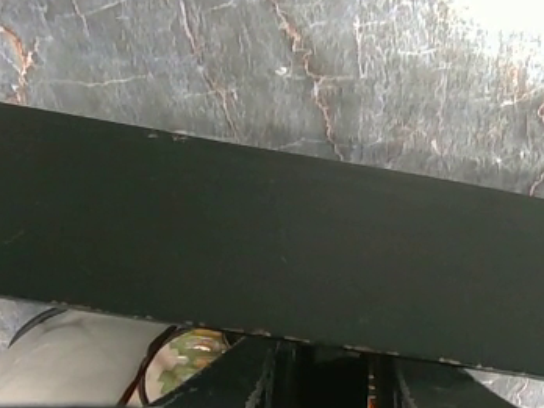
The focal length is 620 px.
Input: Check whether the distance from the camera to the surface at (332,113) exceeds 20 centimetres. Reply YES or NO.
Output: NO.
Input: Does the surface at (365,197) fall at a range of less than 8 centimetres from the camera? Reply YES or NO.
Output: NO.
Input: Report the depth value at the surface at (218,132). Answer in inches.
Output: Maybe 6.1 inches.
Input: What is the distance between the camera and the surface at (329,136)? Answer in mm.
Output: 153 millimetres, roughly.
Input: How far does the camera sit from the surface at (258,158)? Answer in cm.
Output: I'd estimate 12.3 centimetres.
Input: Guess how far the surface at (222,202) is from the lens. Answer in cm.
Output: Estimated at 10.9 centimetres.
